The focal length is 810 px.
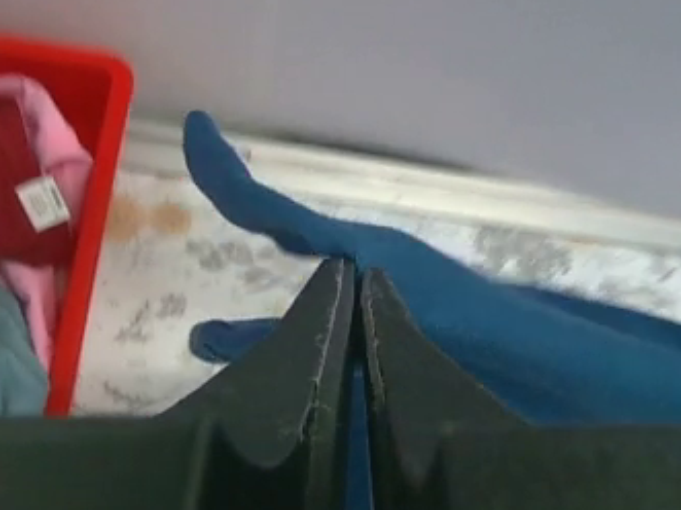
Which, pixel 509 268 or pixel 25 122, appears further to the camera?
pixel 509 268

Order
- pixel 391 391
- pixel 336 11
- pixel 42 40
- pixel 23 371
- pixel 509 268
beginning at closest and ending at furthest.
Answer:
pixel 391 391
pixel 23 371
pixel 336 11
pixel 42 40
pixel 509 268

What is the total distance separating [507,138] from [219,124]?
0.732 feet

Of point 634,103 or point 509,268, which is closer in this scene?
point 634,103

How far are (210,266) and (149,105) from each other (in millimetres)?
134

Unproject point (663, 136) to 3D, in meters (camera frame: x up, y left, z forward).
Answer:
(0.087, -0.239, 0.584)

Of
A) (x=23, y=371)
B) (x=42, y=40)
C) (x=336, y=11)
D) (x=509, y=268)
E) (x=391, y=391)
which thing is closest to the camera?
(x=391, y=391)

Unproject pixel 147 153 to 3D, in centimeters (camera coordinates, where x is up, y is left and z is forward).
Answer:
(7.5, 14.2, 59.3)

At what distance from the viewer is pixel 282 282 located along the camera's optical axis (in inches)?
22.71

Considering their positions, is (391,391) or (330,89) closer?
(391,391)

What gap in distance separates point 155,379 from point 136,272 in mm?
75

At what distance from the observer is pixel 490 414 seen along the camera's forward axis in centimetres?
8.2

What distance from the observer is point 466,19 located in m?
0.488

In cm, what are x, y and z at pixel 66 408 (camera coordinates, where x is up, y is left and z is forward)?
(-8.2, 14.7, 44.6)

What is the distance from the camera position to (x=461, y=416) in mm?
81

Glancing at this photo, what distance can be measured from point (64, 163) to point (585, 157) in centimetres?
38.0

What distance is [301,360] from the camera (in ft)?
0.317

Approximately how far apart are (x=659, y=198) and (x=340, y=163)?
0.886 feet

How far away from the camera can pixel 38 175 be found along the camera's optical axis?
0.473 metres

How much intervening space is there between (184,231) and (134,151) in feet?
0.242

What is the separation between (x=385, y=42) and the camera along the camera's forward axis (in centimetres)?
51.5

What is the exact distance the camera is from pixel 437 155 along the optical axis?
2.102ft

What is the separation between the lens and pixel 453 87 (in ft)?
1.820
